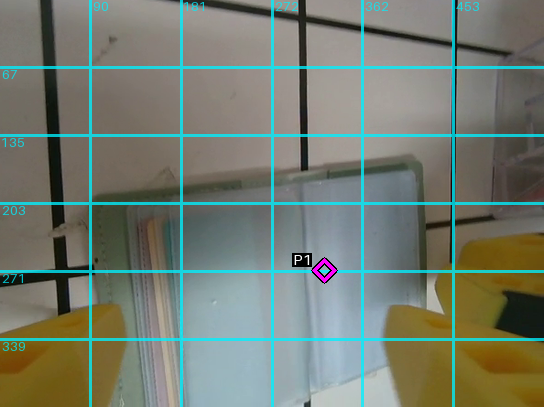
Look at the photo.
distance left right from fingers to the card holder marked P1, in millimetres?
Right by 33 mm

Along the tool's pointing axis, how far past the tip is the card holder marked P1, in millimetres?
Around 64 mm

